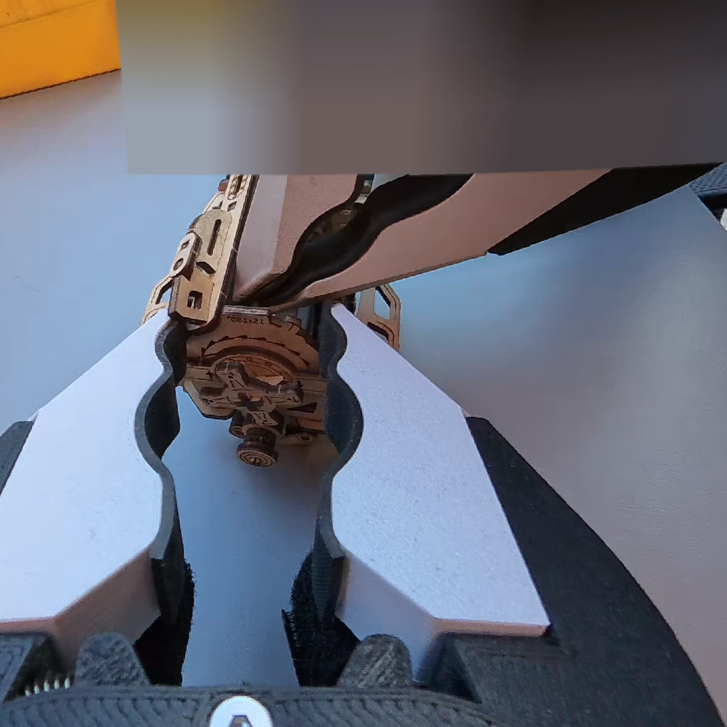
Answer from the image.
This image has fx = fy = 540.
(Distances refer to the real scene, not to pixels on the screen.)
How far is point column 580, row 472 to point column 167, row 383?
131mm.

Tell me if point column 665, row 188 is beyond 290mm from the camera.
No.

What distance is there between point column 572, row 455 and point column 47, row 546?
156mm.

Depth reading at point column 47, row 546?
65mm.

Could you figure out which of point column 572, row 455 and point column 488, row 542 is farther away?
Point column 572, row 455.

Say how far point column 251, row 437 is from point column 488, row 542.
95mm.

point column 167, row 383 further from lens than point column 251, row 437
No.

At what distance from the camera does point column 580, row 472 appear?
178mm.

